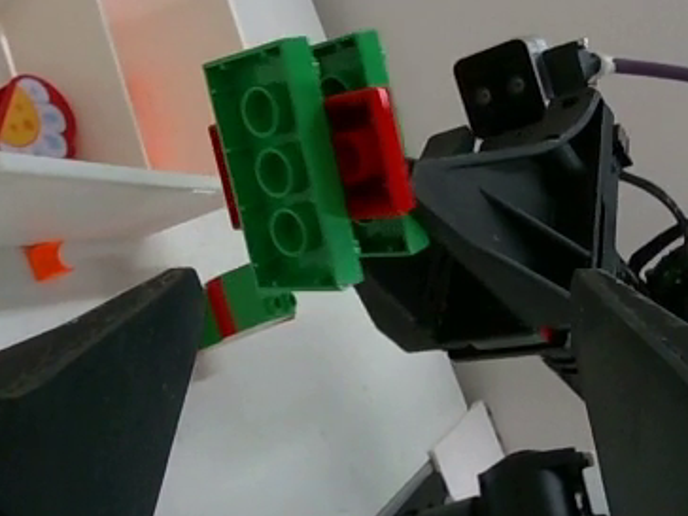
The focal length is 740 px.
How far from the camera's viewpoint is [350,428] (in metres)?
0.579

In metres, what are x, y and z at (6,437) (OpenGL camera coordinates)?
(-0.036, -0.019, -0.084)

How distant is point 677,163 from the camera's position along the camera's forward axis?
735 mm

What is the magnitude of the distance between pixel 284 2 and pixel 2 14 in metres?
0.426

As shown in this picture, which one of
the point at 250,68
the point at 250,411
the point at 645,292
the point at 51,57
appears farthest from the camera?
the point at 250,411

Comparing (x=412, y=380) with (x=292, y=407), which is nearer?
(x=292, y=407)

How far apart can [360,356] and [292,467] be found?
15.9 cm

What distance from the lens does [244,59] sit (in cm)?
19.1

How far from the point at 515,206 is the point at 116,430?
15.9cm

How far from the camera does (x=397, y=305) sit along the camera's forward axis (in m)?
0.258

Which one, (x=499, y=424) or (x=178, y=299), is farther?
(x=499, y=424)

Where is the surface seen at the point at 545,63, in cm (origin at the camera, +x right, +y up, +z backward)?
(9.3, 9.0, -32.8)

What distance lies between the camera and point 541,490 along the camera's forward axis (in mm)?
502

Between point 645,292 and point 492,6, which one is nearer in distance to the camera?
point 645,292

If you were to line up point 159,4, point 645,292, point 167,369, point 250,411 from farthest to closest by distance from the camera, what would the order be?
point 250,411
point 159,4
point 645,292
point 167,369

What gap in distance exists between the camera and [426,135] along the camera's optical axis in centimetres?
85.4

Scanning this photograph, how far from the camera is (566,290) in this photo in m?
0.233

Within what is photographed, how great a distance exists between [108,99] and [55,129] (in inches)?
1.09

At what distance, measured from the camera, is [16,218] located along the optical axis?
12.14 inches

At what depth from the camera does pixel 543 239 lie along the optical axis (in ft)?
0.795

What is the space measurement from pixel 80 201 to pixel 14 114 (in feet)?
0.195

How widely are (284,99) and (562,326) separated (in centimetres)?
11.9

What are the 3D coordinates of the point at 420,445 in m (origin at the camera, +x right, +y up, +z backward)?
(0.071, -0.168, -0.677)
